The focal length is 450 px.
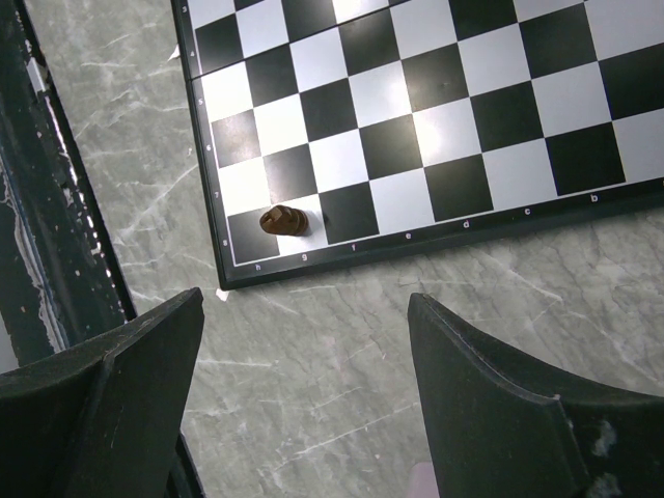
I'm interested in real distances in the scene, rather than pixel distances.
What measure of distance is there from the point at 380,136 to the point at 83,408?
0.217m

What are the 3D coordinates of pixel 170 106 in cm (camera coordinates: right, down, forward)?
(-11.6, -10.3, 32.0)

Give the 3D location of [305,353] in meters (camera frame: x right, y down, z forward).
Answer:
(-0.017, 0.067, 0.291)

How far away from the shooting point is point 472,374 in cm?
8.4

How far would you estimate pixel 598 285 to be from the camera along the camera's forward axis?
243mm

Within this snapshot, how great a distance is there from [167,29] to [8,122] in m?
0.165

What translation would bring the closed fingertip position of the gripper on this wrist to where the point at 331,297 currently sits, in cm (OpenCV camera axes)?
(0.9, 1.3, 13.7)

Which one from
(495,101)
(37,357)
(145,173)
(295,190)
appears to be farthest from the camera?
(37,357)

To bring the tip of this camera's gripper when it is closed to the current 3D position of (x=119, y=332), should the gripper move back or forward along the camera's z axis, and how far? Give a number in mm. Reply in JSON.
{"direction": "back", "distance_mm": 46}

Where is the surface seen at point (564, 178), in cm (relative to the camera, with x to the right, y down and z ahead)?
(12.0, -3.6, 23.3)

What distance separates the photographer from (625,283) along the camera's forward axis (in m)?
0.240

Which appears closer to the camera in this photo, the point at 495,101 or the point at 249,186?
the point at 495,101

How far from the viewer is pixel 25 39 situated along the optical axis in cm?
35.8

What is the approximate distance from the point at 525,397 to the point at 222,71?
28.1cm

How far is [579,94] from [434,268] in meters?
0.118

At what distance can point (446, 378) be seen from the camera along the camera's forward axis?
3.99 inches

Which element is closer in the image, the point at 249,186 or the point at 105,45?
the point at 249,186

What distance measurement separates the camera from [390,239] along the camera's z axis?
0.848ft

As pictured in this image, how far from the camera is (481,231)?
0.245m

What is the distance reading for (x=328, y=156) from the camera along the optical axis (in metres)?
0.269

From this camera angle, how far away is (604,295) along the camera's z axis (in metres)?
0.243

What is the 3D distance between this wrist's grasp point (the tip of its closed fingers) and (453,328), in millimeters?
57

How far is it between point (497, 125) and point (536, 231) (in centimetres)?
6.0

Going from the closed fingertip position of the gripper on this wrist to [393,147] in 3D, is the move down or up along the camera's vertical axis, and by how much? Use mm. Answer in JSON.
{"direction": "up", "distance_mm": 76}

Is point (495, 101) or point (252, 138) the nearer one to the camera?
point (495, 101)

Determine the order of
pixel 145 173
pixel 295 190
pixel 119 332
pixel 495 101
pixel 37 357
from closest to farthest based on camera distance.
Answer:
pixel 119 332 → pixel 495 101 → pixel 295 190 → pixel 145 173 → pixel 37 357

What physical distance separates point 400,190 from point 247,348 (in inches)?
5.77
